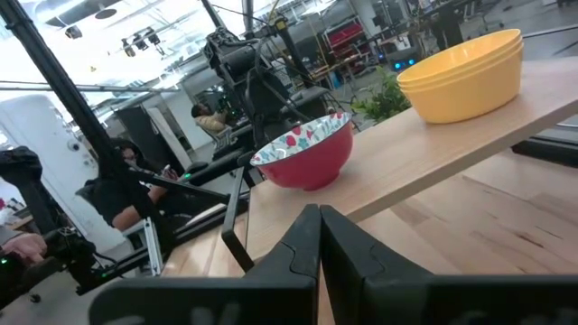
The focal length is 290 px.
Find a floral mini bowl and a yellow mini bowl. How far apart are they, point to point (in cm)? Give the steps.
Floral mini bowl: at (302, 159), depth ≈ 27.1 cm
Yellow mini bowl: at (497, 55), depth ≈ 26.4 cm
Gap in the image plane ≈ 20.1 cm
Depth gap = 27.1 − 26.4 = 0.7 cm
Distance = √(gap in the image plane² + depth gap²) = √(20.1² + 0.7²) = 20.1 cm
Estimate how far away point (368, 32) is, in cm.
368.5
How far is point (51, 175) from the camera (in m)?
3.24
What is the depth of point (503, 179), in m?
0.42
